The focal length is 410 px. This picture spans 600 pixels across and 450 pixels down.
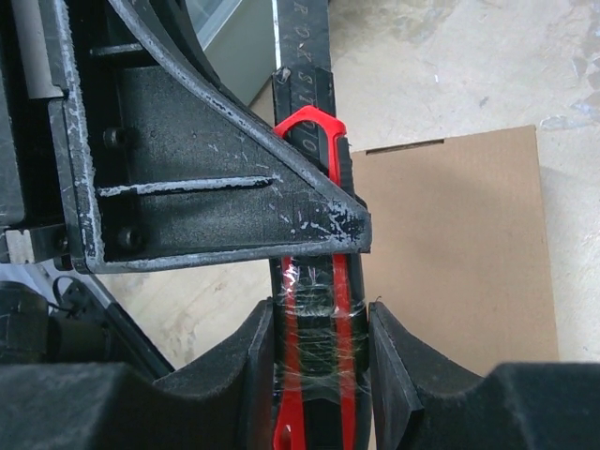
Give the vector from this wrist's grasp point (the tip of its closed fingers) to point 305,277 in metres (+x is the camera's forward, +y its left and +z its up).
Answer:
(-0.021, 0.007, 0.012)

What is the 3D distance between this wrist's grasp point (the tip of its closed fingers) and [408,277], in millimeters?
134

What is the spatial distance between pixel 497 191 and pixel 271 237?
0.198 meters

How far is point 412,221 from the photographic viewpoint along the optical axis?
0.277 m

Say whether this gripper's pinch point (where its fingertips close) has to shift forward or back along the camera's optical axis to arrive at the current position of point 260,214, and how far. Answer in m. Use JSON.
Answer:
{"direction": "back", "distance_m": 0.033}

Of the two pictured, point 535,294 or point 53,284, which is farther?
point 53,284

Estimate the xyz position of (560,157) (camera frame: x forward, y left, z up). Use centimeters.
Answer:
(30.2, -20.3, 5.3)

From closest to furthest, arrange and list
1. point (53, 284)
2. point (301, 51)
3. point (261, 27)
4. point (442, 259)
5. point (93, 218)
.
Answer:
point (93, 218) < point (301, 51) < point (442, 259) < point (261, 27) < point (53, 284)

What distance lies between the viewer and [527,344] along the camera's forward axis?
220 mm

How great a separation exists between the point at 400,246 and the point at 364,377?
0.161m

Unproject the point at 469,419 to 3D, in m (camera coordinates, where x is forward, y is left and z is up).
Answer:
(0.044, -0.019, -0.022)

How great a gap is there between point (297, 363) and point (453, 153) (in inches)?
8.25

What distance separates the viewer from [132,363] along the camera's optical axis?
43.3 centimetres

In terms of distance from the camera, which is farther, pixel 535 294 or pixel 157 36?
pixel 535 294

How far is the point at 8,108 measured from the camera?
0.107 m

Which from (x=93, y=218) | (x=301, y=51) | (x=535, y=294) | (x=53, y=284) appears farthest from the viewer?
(x=53, y=284)

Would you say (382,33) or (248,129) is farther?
(382,33)

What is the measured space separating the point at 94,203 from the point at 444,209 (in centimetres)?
22.0

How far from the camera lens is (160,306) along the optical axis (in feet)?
1.476

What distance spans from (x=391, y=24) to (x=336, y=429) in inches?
16.32

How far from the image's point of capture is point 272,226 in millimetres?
115

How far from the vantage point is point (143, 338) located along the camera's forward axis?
1.456 feet

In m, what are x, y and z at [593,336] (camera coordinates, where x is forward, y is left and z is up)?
(0.257, -0.198, -0.075)

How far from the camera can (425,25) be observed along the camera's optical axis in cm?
40.2

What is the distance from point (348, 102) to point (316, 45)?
29.6cm

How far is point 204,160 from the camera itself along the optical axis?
0.379 feet

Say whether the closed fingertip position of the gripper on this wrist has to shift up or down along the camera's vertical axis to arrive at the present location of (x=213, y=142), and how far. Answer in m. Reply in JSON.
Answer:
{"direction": "up", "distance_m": 0.051}
